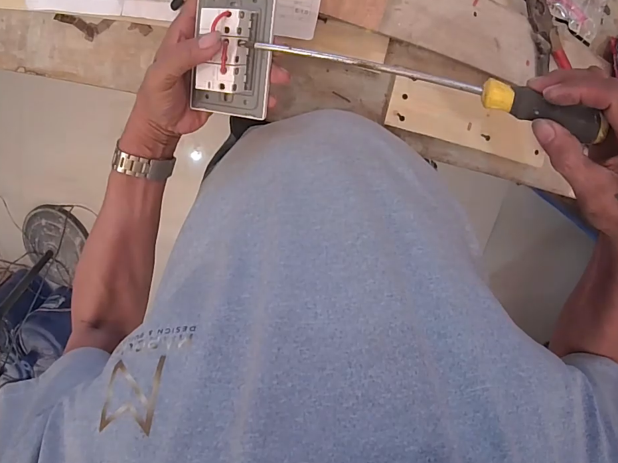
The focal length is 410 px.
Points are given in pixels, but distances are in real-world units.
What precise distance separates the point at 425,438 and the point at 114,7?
1.756 feet

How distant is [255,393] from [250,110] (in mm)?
248

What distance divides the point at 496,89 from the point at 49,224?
6.329ft

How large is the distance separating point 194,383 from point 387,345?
0.106m

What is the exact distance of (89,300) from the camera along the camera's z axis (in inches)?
14.90

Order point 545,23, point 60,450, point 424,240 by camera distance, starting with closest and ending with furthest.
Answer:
point 60,450
point 424,240
point 545,23

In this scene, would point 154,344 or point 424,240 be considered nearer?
point 154,344

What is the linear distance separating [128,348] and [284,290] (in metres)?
0.108

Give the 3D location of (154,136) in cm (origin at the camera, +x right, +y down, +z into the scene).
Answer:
(-14.9, -8.9, 36.6)

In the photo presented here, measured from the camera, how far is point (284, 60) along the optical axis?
49.7cm

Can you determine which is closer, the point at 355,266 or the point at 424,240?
the point at 355,266

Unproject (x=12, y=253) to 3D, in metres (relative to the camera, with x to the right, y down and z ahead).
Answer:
(-1.493, 0.174, 1.679)

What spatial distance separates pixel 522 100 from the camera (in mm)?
247

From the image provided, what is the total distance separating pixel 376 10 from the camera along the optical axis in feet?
1.334

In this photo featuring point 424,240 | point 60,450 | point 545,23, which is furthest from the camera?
point 545,23

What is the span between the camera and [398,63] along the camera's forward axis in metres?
0.491

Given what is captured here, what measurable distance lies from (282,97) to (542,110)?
353mm

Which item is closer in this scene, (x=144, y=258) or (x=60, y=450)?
(x=60, y=450)

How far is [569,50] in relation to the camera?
428mm

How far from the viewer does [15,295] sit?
4.486 ft

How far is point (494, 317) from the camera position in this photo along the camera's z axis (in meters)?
0.250

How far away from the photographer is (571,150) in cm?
23.4

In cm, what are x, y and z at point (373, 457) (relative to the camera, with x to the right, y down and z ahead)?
(3.2, 11.0, 17.4)
